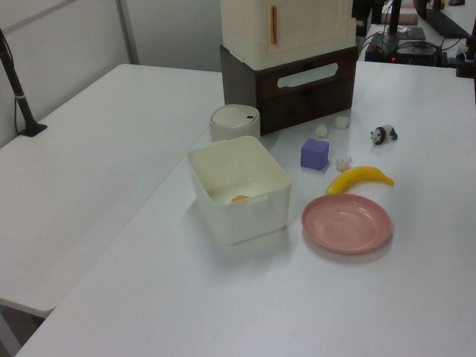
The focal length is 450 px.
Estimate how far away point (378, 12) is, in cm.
103.4
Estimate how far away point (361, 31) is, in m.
0.977
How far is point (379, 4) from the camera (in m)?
1.026
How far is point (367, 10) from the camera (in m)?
0.956
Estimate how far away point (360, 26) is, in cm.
97.3
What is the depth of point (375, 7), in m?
1.034
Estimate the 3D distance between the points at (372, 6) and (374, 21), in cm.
10.0
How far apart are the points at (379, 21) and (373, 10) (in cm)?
2.7
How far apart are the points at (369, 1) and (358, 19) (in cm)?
4.4
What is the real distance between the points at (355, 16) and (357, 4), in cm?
2.4
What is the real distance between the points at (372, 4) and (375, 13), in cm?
9.4
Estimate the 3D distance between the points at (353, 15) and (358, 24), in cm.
3.0
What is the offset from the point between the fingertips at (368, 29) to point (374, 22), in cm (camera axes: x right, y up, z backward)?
2.2, 2.5, -2.8
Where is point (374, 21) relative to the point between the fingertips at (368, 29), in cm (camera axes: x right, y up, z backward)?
2.2, 2.6, -2.7
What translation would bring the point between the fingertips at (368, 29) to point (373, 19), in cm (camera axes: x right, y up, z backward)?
1.9, 3.1, -2.5
